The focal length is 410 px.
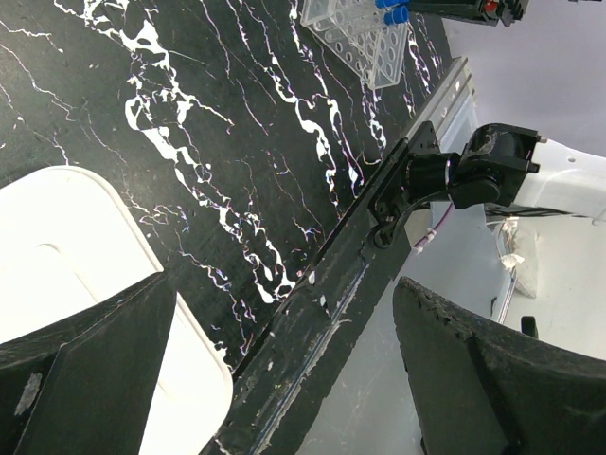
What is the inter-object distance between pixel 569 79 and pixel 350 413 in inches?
22.97

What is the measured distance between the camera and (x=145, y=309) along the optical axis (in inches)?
4.62

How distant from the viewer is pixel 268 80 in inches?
14.18

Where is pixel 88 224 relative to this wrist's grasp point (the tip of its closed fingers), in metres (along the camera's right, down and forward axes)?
(-0.120, -0.021, 0.089)

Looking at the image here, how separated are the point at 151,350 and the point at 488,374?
93mm

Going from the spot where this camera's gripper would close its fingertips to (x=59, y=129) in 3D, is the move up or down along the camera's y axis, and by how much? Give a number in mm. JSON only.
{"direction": "up", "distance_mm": 76}

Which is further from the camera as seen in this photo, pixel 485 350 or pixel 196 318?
pixel 196 318

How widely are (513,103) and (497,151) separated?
31.8 cm

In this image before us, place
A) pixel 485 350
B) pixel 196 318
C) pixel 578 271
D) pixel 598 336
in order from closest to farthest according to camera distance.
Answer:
pixel 485 350, pixel 196 318, pixel 598 336, pixel 578 271

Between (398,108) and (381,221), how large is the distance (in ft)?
0.505

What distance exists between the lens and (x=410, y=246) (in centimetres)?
57.5

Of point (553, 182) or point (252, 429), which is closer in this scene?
point (252, 429)

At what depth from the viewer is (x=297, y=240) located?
1.298 ft

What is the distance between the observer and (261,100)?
354 mm

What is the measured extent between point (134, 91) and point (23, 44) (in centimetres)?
6.6

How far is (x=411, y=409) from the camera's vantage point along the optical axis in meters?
0.595

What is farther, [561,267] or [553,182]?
[561,267]

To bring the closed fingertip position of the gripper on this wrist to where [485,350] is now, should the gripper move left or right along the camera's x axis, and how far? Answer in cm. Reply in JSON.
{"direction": "right", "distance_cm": 4.5}

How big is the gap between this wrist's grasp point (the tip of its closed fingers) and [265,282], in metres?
0.218

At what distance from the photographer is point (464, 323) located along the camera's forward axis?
0.098 meters

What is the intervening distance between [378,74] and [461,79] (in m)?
0.273

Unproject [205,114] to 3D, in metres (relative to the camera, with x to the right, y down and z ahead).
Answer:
(-0.074, -0.086, 0.310)

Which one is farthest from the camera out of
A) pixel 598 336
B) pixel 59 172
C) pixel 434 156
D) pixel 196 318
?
pixel 598 336

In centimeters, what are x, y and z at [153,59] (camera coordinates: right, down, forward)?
(-10.3, -11.5, 27.7)

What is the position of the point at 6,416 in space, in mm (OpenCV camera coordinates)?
(-45, 29, 59)

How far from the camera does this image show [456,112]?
0.686 metres

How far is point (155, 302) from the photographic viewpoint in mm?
126
